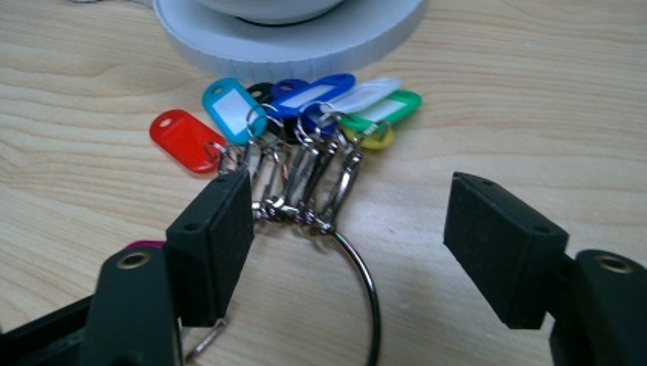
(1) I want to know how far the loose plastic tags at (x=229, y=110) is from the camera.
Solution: 0.162 m
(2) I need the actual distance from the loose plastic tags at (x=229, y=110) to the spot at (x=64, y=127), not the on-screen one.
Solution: 0.089 m
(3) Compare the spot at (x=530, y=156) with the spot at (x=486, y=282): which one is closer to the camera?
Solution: The spot at (x=486, y=282)
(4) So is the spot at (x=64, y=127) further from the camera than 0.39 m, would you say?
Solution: No
